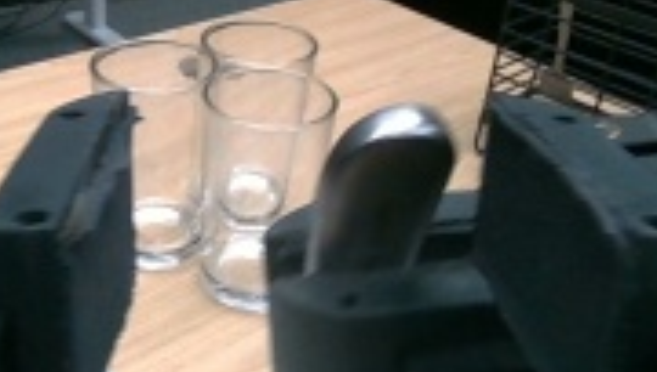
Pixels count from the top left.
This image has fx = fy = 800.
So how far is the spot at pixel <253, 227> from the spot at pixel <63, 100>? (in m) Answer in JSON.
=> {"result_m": 0.254}
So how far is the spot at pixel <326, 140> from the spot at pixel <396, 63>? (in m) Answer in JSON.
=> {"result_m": 0.325}
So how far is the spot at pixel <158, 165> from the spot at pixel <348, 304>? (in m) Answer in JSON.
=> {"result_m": 0.282}
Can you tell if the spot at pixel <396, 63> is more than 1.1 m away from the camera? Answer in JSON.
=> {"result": false}
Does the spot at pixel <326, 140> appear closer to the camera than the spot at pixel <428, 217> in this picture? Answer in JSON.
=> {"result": false}
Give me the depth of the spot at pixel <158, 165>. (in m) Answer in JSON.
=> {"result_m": 0.382}
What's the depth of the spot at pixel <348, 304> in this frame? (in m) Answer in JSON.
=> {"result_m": 0.115}
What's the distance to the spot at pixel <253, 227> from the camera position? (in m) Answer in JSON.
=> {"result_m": 0.377}
